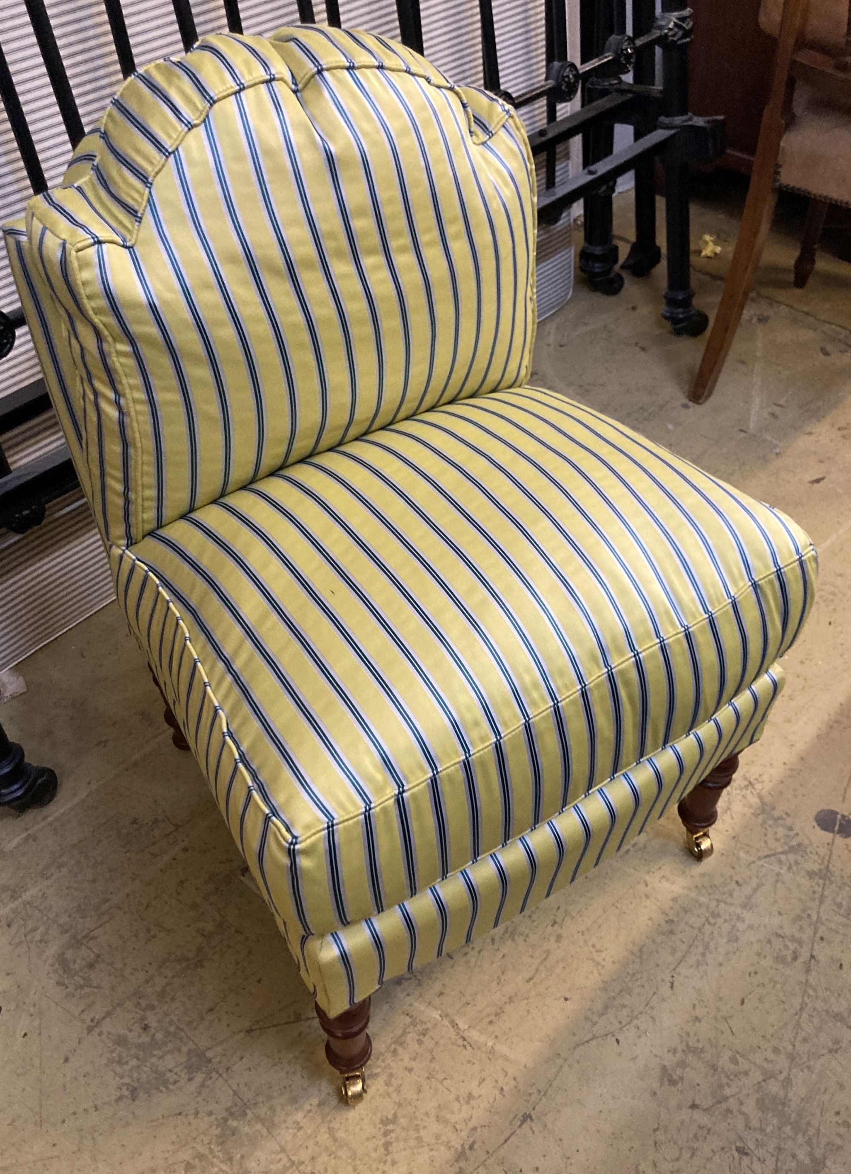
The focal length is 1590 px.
Question: How far into the scene is the chair backrest, counting from the camera? Measure in m.
Answer: 1.48 m.

Question: How far into the scene is the turned wooden leg located at (349, 1046), counting from the camera? Measure in m.
Answer: 1.52 m.

Question: How far into the scene is the seat cushion located at (453, 636), counting from the camera? Measure in m.
Answer: 1.41 m.

Question: How far into the scene is the surface at (574, 639), counting from the camera? Measure in m.
Answer: 1.42 m.

Question: How far into the scene is the surface at (60, 741), counting from the camera? Measure in m.
Answer: 1.96 m.

Question: How far into the scene is the surface at (529, 785), counting from the camera? Measure in m.
Answer: 1.42 m.

